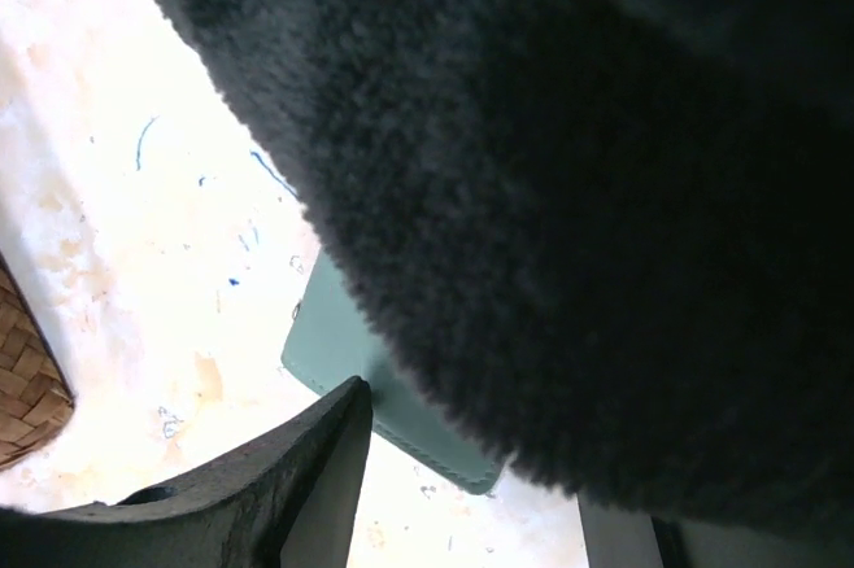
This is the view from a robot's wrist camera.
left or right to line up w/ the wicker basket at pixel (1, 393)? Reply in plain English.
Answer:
In this image, the wicker basket at pixel (1, 393) sits on the gripper's left.
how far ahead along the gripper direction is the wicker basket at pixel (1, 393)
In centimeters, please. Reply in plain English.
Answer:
Along the gripper's pointing direction, the wicker basket at pixel (1, 393) lies ahead of the fingertips by 2.3 centimeters.
